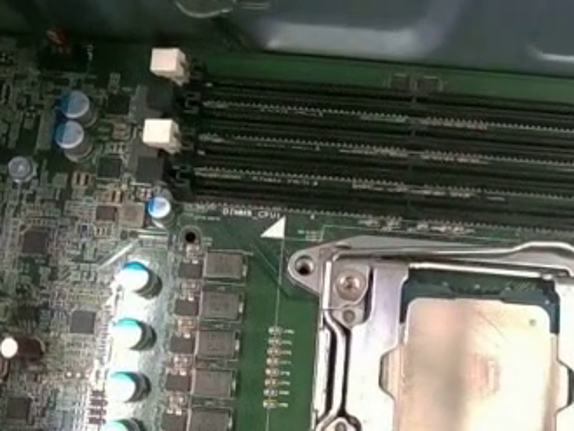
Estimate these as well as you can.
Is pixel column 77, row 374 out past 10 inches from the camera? no
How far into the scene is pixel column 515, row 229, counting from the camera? about 19.1 centimetres
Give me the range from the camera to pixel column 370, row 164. about 19.5 centimetres
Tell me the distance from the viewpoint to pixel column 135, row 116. about 20.0 centimetres
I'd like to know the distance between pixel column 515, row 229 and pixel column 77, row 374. about 12.6 centimetres
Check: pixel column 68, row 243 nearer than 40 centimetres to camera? yes
